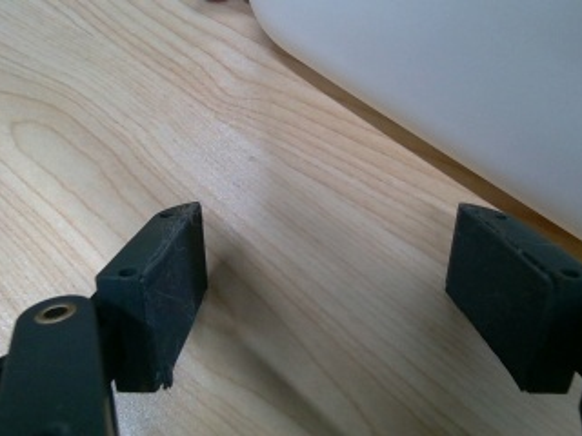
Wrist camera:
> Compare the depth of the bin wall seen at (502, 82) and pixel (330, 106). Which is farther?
Pixel (330, 106)
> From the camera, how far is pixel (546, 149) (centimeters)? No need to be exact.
9 cm
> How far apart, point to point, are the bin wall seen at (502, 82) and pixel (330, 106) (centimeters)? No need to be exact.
6 cm
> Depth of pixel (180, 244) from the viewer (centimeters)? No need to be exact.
8 cm
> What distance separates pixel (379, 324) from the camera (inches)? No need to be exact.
4 in
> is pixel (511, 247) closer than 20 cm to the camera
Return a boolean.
True
